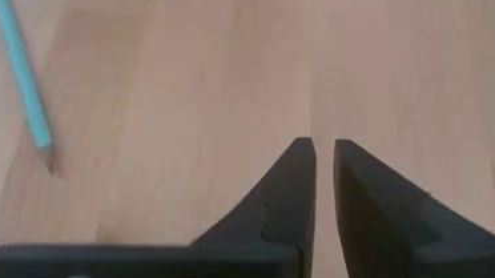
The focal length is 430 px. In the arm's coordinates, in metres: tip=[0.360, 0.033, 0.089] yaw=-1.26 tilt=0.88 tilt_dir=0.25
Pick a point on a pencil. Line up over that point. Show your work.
Pencil: pixel (25, 84)
Where the gripper would land: (290, 243)
Offset right in the image ≈ -0.132 m
Offset up in the image ≈ 0.071 m
Image right, in the arm's axes = (cos(yaw), sin(yaw)) = (cos(-1.26), sin(-1.26)) = (0.306, -0.952)
Image up, in the arm's axes = (-sin(yaw), cos(yaw)) = (0.952, 0.306)
Move = offset right · image right + offset up · image up = -0.132 · (0.306, -0.952) + 0.071 · (0.952, 0.306) = (0.027, 0.147) m
Target = tip + move = (0.360, 0.033) + (0.027, 0.147) = (0.387, 0.180) m
Distance to move = √(0.027² + 0.147²) = 0.149 m
Already lined up (within 0.02 m)? 0.149 ≥ 0.02, so no
